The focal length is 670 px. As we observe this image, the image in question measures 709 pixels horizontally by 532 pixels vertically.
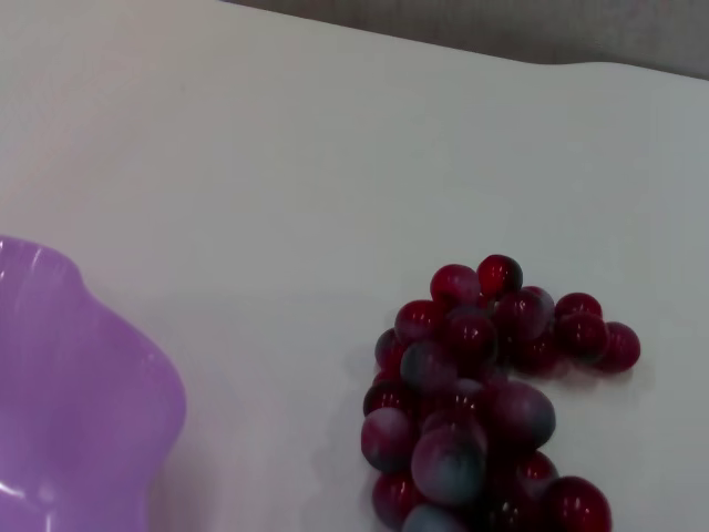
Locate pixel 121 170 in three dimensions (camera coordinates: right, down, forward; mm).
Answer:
(-124, -50, 349)

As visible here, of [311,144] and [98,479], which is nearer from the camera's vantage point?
[98,479]

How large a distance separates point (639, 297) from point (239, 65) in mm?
279

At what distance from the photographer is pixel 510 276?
10.66 inches

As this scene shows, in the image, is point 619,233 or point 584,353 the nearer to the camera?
point 584,353

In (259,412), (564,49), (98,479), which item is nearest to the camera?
(98,479)

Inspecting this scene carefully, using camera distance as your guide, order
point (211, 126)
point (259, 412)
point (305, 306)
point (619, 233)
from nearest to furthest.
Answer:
1. point (259, 412)
2. point (305, 306)
3. point (619, 233)
4. point (211, 126)

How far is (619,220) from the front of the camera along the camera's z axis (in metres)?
0.337

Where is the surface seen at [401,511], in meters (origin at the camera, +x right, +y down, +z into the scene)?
(0.012, 0.074, 0.205)

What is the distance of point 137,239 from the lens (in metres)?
0.312

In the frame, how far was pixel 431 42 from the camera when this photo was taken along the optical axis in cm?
49.4

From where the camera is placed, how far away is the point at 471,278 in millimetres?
265

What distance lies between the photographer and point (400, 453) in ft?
0.694

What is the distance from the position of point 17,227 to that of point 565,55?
1.181 ft

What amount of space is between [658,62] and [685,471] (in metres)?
0.307

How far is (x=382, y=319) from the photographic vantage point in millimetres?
283

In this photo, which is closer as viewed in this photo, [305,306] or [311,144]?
[305,306]

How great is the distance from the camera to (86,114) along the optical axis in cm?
38.4

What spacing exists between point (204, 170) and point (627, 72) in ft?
0.930

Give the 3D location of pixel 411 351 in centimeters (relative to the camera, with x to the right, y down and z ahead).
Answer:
(1.7, 2.9, 23.2)

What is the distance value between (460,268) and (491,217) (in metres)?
0.077

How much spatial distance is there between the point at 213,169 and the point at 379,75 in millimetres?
138

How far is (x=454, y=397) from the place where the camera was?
0.710 ft
